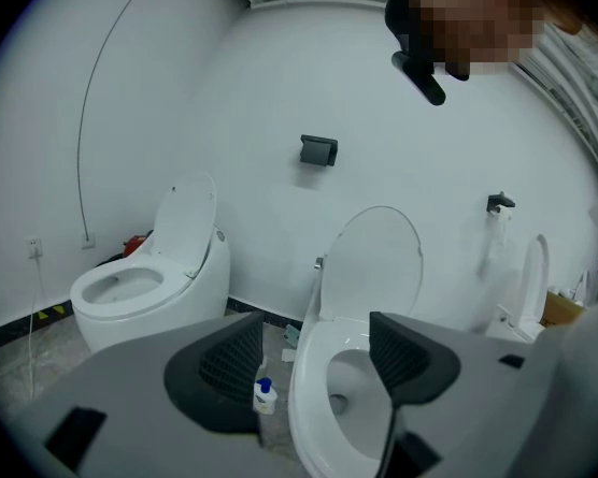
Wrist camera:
> what is distance of the lid located at column 371, row 255 to the camera
Reply in plain English.
I'd estimate 20.3 inches.
> What's the distance to the spot at column 412, row 285 from the camera position? Reply in plain English.
It's 18.5 inches away.
> How far is the spot at column 449, row 141 from where the picture was taken? Reply in plain English.
Depth: 23.4 inches.
> Give me the range from the camera to the spot at column 423, row 241. Reply in plain English.
I'd say 28.3 inches.
> How much farther off is the spot at column 395, row 196 than the spot at column 371, row 298? Reply in plain English.
Estimated 8.5 inches.
